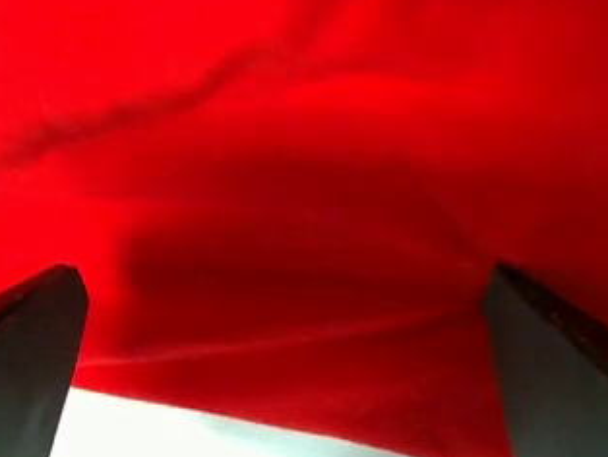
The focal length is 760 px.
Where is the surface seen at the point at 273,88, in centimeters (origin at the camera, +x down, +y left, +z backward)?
(-2.6, 0.6, -14.1)

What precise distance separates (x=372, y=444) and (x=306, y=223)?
5.3 cm

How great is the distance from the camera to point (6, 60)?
154 millimetres

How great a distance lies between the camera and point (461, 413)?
0.157 meters

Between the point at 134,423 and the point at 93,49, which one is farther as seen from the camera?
the point at 134,423

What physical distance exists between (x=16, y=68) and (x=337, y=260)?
76mm

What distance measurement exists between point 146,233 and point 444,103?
0.227 ft

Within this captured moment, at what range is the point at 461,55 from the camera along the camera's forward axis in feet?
0.429

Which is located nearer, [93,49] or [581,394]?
[581,394]

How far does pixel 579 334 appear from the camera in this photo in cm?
10.8

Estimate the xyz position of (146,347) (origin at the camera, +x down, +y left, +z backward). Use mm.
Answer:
(26, 35, -170)

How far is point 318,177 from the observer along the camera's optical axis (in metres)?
0.145

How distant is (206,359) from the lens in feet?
0.554

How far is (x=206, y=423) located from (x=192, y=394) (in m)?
0.011

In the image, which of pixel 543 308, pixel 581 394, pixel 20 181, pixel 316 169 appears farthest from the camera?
pixel 20 181

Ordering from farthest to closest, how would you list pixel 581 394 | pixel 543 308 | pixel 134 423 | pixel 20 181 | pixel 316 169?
pixel 134 423 > pixel 20 181 > pixel 316 169 > pixel 543 308 > pixel 581 394

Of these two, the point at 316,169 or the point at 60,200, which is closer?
the point at 316,169

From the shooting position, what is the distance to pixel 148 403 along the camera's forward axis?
18.3 cm

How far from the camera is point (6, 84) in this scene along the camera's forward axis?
15.5cm

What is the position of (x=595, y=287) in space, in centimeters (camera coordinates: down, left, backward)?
(1.1, -5.4, -14.0)

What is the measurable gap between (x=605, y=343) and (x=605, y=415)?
0.55 inches

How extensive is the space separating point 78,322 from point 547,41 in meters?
0.101

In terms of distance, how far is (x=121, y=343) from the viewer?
0.171 meters
